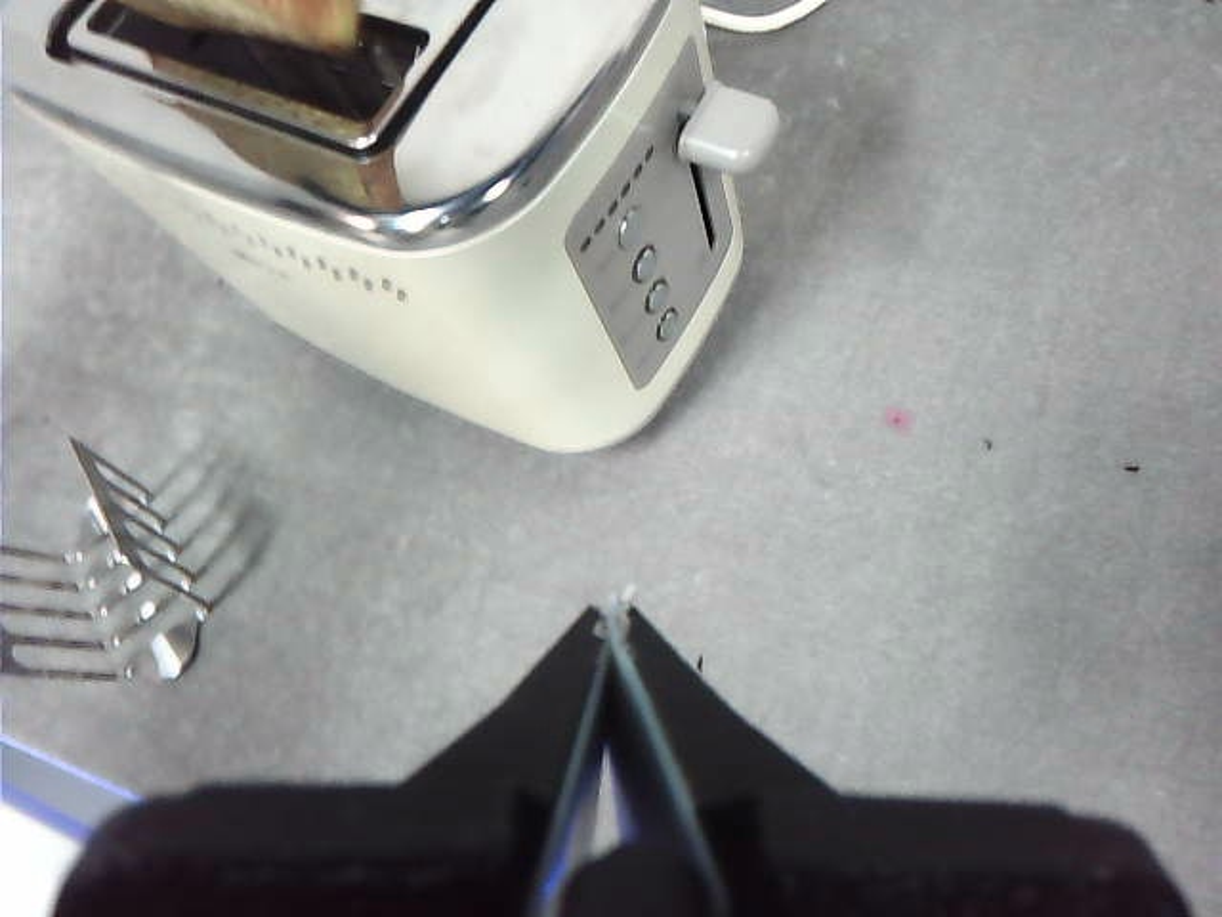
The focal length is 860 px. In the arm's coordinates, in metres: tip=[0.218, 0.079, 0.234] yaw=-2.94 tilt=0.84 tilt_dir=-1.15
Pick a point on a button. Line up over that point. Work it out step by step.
Button: at (646, 262)
Going straight down, the gripper lands at: (754, 770)
Gap right in the picture ≈ -0.020 m
Gap up in the picture ≈ 0.160 m
Picture right, in the arm's axes = (cos(yaw), sin(yaw)) = (cos(-2.94), sin(-2.94)) = (-0.980, -0.200)
Picture up, in the arm's axes = (-sin(yaw), cos(yaw)) = (0.200, -0.980)
Move = gap right × picture right + gap up × picture up = -0.020 × (-0.980, -0.200) + 0.160 × (0.200, -0.980) = (0.052, -0.153) m
Target = tip + move = (0.218, 0.079) + (0.052, -0.153) = (0.270, -0.074) m
Length of the move = √(0.052² + (-0.153)²) = 0.162 m
Lined up before the move (within 0.02 m)? 0.162 ≥ 0.02, so no
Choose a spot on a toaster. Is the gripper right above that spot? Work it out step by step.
Toaster: at (482, 201)
Going straight down, the gripper lands at: (754, 770)
Gap right in the picture ≈ -0.052 m
Gap up in the picture ≈ 0.131 m
Picture right, in the arm's axes = (cos(yaw), sin(yaw)) = (cos(-2.94), sin(-2.94)) = (-0.980, -0.200)
Picture up, in the arm's axes = (-sin(yaw), cos(yaw)) = (0.200, -0.980)
Move = gap right × picture right + gap up × picture up = -0.052 × (-0.980, -0.200) + 0.131 × (0.200, -0.980) = (0.077, -0.118) m
Target = tip + move = (0.218, 0.079) + (0.077, -0.118) = (0.295, -0.039) m
Length of the move = √(0.077² + (-0.118)²) = 0.141 m
Lined up (within 0.02 m)? 0.141 ≥ 0.02, so no
